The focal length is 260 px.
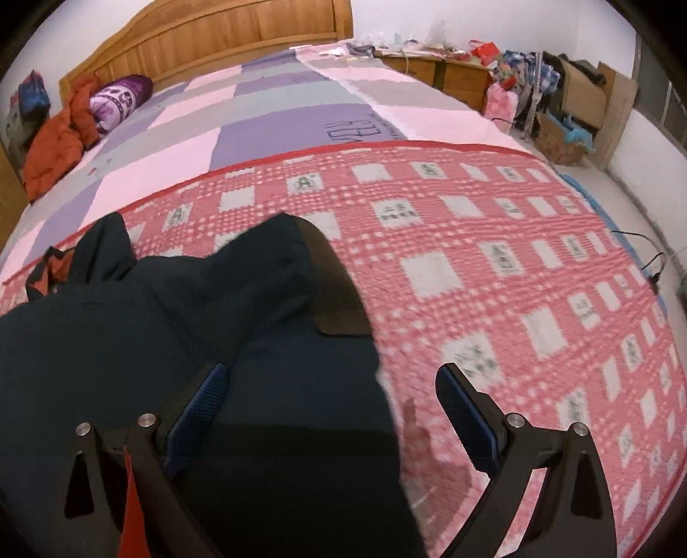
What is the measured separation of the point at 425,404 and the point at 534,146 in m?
2.408

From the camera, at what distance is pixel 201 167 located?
0.338 m

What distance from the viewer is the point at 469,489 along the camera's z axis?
0.105 metres

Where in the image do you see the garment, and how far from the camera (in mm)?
(171, 326), 147 mm

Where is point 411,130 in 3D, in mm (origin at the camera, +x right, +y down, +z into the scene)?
(127, -272, 378)

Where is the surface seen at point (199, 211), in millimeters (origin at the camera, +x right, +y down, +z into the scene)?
(-158, -89, 262)

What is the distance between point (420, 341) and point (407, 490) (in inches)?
3.74

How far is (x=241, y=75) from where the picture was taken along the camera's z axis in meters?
0.855

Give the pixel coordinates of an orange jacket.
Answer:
[56,137]

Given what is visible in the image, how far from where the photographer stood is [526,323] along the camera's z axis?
0.545ft

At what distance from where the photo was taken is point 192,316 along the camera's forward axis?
15.1 cm

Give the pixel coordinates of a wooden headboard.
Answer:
[206,38]

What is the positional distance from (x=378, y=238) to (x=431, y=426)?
15.2 cm

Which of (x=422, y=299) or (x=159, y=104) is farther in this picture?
(x=159, y=104)

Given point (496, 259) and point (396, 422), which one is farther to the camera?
point (496, 259)

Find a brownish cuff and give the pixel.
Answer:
[338,283]

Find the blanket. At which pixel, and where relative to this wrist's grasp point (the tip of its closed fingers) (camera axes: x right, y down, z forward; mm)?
[515, 257], offset (167, -67, 77)

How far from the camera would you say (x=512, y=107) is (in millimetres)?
1260

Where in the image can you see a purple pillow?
(120, 99)

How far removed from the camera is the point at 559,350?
15.0 cm

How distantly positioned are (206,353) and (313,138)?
13.53 inches

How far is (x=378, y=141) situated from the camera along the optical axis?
34.3 centimetres

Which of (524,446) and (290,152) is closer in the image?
(524,446)
